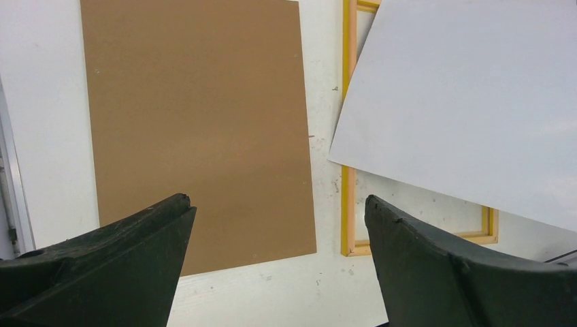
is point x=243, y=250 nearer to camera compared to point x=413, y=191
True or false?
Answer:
true
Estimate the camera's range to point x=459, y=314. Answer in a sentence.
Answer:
The distance between the lens and point x=459, y=314 is 6.6 centimetres.
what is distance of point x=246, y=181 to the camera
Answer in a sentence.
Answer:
Point x=246, y=181 is at a depth of 44.4 centimetres.
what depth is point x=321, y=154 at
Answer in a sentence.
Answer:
Relative to the camera, point x=321, y=154 sits at a depth of 48.2 centimetres.
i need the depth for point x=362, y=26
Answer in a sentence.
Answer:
Point x=362, y=26 sits 50.4 centimetres from the camera.
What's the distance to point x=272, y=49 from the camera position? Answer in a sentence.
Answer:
Judging by eye, point x=272, y=49 is 45.5 centimetres from the camera.
